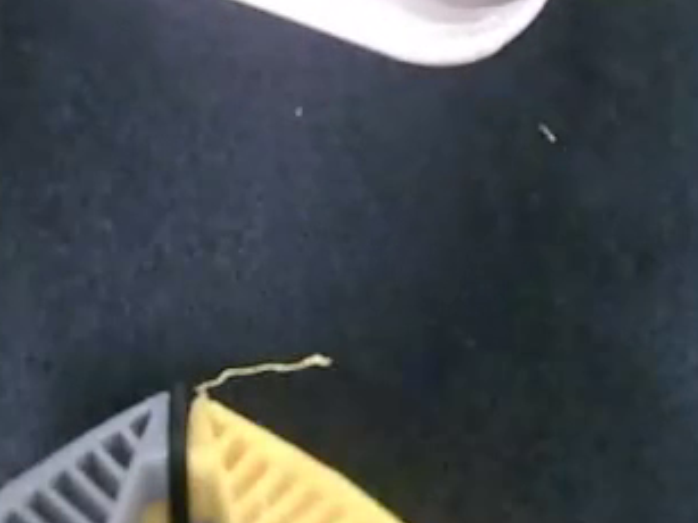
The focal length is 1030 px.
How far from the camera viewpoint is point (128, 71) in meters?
0.128

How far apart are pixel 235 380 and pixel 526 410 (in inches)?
1.62

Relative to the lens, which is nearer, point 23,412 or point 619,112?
point 23,412

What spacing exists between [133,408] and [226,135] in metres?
0.037

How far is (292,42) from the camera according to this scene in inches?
5.32

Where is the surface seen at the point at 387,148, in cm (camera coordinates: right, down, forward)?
(0.5, -1.5, 13.9)

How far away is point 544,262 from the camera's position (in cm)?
14.7

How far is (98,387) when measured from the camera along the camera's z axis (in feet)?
0.417

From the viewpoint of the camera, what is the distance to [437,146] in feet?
0.465

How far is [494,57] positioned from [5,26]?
65 mm

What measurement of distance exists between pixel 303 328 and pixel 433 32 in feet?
0.142

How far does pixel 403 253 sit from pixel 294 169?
1.9cm

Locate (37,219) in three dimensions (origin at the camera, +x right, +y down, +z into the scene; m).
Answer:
(-0.038, -0.005, 0.125)

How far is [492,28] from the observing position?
0.144 meters

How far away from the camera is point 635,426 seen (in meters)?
0.151

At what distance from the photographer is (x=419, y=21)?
140mm

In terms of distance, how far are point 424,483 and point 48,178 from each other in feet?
0.209

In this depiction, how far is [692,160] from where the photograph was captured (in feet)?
0.505

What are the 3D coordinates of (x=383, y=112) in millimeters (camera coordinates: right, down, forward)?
(4, -20, 139)
